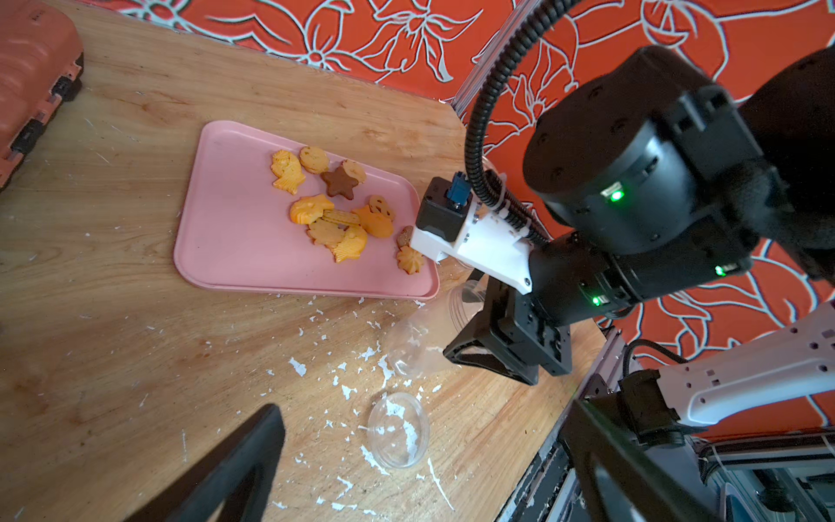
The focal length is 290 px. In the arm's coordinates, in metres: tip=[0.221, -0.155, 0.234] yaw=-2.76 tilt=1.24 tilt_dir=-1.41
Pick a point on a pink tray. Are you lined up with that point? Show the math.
Pink tray: at (226, 243)
Spot straight below the gripper: (278, 478)
Error right in the picture ≈ -0.108 m
Error up in the picture ≈ 0.182 m
Picture right, in the arm's axes = (cos(yaw), sin(yaw)) = (cos(-2.76), sin(-2.76)) = (-0.928, -0.372)
Picture up, in the arm's axes = (-sin(yaw), cos(yaw)) = (0.372, -0.928)
Move = error right × picture right + error up × picture up = -0.108 × (-0.928, -0.372) + 0.182 × (0.372, -0.928) = (0.168, -0.129) m
Goal = tip + move = (0.221, -0.155) + (0.168, -0.129) = (0.389, -0.284) m
Length of the move = √(0.168² + (-0.129)²) = 0.212 m
Lined up (within 0.02 m)? 0.212 ≥ 0.02, so no
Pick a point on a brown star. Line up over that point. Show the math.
Brown star: at (340, 181)
Spot straight below the gripper: (278, 478)
Error right in the picture ≈ -0.017 m, ignoring height (the point only appears right of the landing spot because of the viewpoint)
Error up in the picture ≈ 0.323 m
Picture right, in the arm's axes = (cos(yaw), sin(yaw)) = (cos(-2.76), sin(-2.76)) = (-0.928, -0.372)
Picture up, in the arm's axes = (-sin(yaw), cos(yaw)) = (0.372, -0.928)
Move = error right × picture right + error up × picture up = -0.017 × (-0.928, -0.372) + 0.323 × (0.372, -0.928) = (0.136, -0.293) m
Goal = tip + move = (0.221, -0.155) + (0.136, -0.293) = (0.357, -0.448) m
Length of the move = √(0.136² + (-0.293)²) = 0.323 m
Lined up before moving (within 0.02 m)? 0.323 ≥ 0.02, so no
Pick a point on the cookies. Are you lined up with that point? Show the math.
Cookies: at (334, 225)
Spot straight below the gripper: (278, 478)
Error right in the picture ≈ -0.009 m, ignoring height (the point only appears right of the landing spot because of the viewpoint)
Error up in the picture ≈ 0.247 m
Picture right, in the arm's axes = (cos(yaw), sin(yaw)) = (cos(-2.76), sin(-2.76)) = (-0.928, -0.372)
Picture up, in the arm's axes = (-sin(yaw), cos(yaw)) = (0.372, -0.928)
Move = error right × picture right + error up × picture up = -0.009 × (-0.928, -0.372) + 0.247 × (0.372, -0.928) = (0.100, -0.226) m
Goal = tip + move = (0.221, -0.155) + (0.100, -0.226) = (0.321, -0.381) m
Length of the move = √(0.100² + (-0.226)²) = 0.247 m
Lined up (within 0.02 m)? 0.247 ≥ 0.02, so no
